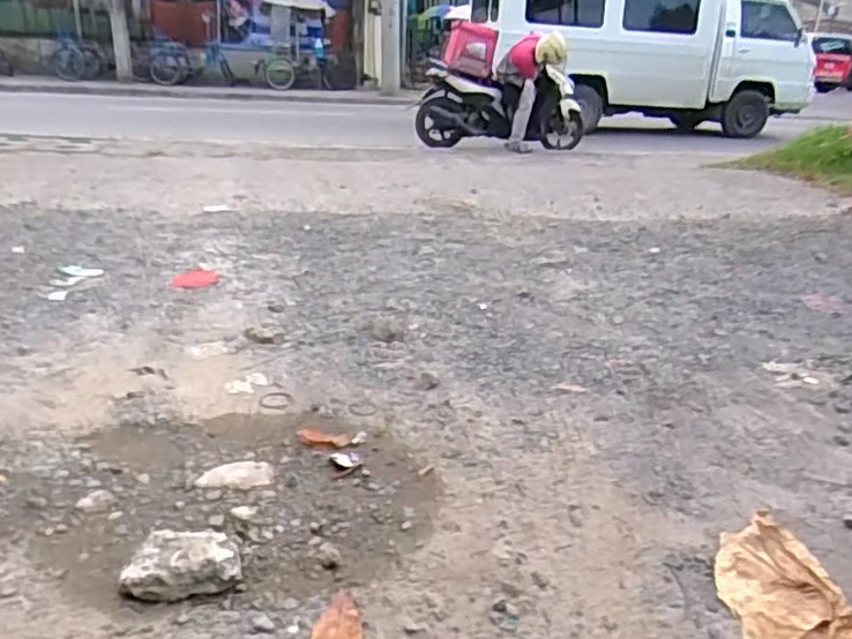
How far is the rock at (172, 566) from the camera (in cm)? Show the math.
Edges: (118, 576), (242, 576)
Actual size ≈ 21.5 cm
Size in the image = 242 - 118 = 124 px
Focal length ≈ 720 px
Distance from the camera = focal length × actual size / size in the image = 720 × 21.5 / 124 = 124.8 cm
